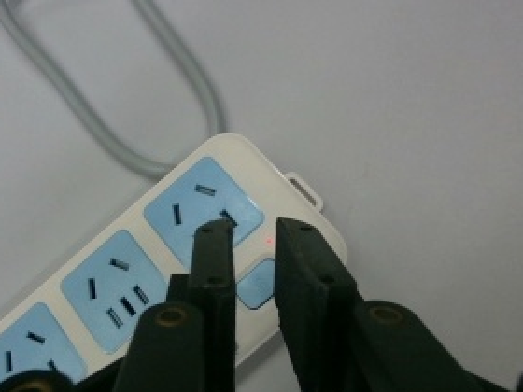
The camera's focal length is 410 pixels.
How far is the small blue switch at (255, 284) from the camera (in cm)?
14.0
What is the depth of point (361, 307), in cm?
7.3
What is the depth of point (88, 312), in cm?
15.0
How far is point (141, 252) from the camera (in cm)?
15.1
